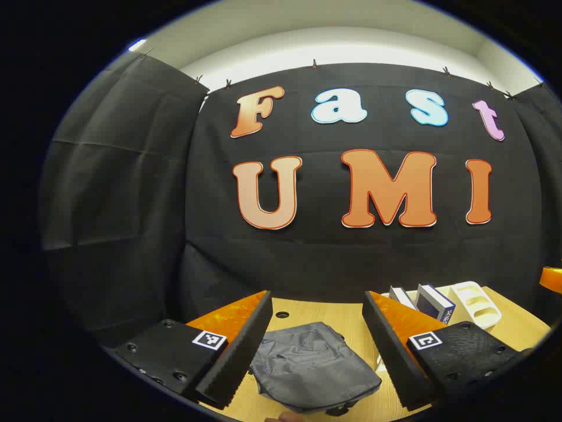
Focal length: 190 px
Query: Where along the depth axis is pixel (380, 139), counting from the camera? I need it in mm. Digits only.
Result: 563
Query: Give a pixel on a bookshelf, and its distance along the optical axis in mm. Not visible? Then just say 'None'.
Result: None
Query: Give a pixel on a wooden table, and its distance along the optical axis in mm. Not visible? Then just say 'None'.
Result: (341, 319), 602 mm
